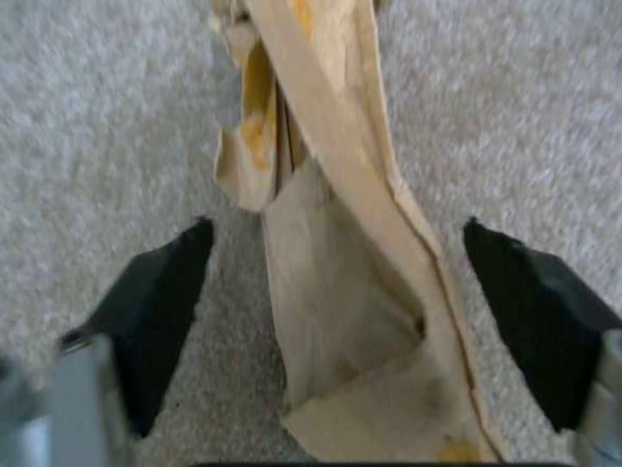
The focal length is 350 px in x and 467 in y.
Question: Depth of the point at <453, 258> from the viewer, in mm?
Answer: 154 mm

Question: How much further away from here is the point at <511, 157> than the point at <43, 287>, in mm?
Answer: 22 mm

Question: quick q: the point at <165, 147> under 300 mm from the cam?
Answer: Yes

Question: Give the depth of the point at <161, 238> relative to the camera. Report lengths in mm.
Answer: 147 mm

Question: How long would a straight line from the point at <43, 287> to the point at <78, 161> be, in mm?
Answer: 43 mm

